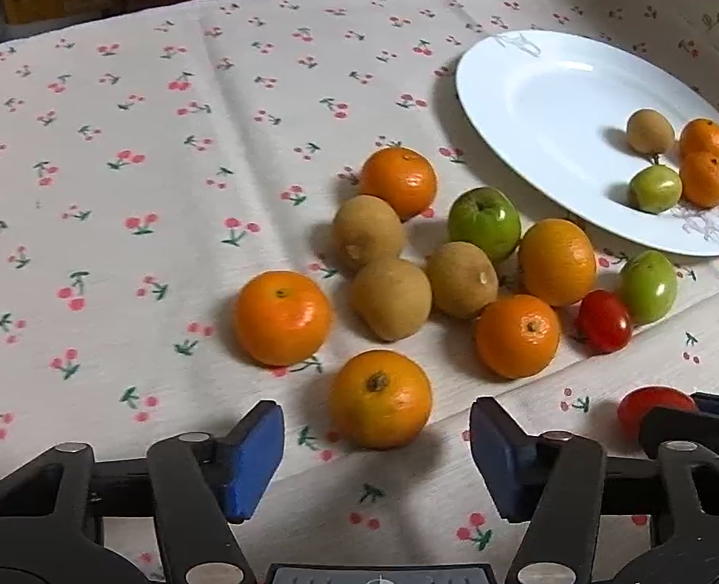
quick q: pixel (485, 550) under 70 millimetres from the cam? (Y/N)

N

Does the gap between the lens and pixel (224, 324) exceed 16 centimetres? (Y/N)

Y

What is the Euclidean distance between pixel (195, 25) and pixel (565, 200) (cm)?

25.1

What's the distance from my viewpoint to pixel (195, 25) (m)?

0.325

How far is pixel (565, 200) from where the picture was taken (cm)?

24.4

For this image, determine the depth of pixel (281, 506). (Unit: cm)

16.4

